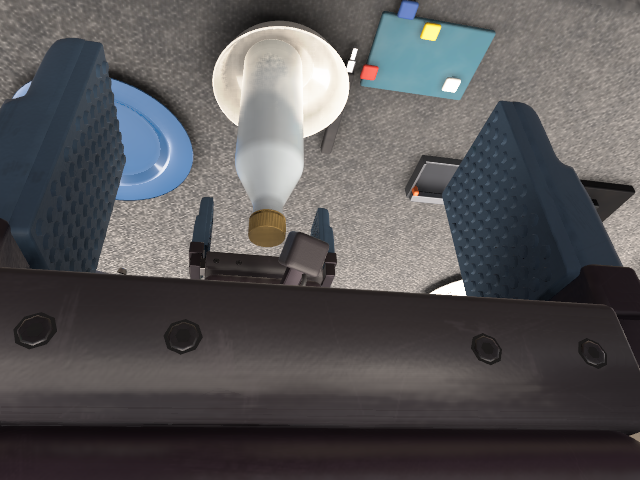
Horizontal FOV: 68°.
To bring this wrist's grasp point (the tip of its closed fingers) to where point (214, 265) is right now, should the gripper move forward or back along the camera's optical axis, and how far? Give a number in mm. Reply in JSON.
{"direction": "forward", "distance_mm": 248}

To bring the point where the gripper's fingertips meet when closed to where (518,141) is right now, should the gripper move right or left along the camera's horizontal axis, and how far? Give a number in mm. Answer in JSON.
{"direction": "right", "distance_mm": 51}

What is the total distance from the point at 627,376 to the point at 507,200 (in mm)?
52

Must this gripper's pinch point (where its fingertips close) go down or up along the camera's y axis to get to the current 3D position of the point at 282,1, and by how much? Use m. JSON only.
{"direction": "up", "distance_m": 0.234}

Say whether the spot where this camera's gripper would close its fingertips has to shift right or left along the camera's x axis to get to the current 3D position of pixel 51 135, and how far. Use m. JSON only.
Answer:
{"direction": "left", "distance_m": 0.044}

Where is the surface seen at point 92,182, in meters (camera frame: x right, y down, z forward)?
(-0.050, -0.013, 0.105)

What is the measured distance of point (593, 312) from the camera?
0.255ft

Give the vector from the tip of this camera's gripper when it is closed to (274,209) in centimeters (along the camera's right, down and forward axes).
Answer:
(-3.7, 0.1, 30.7)

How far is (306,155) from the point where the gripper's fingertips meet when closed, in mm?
601

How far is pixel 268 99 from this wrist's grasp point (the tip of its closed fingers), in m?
0.38

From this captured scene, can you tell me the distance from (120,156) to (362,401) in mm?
99

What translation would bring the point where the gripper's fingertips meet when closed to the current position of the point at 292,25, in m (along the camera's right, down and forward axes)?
(-0.025, -0.199, 0.377)

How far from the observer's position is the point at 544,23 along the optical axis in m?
0.56

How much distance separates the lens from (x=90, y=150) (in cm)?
10.0

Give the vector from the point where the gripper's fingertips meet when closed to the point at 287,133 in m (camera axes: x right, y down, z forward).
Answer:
(-0.027, -0.076, 0.340)

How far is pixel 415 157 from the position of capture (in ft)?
2.41

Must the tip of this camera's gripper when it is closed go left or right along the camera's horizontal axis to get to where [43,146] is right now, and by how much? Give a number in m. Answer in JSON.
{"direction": "left", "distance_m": 0.045}

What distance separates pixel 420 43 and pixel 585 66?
0.741ft

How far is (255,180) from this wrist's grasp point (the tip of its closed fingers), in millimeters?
325

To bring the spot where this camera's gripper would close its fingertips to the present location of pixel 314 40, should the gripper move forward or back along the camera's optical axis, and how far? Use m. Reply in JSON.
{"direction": "forward", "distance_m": 0.420}
